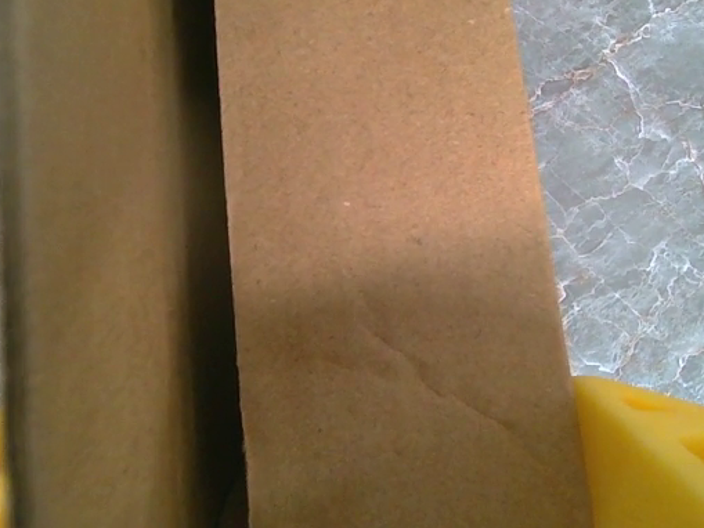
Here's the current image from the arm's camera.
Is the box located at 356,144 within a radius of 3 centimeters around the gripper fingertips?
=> no
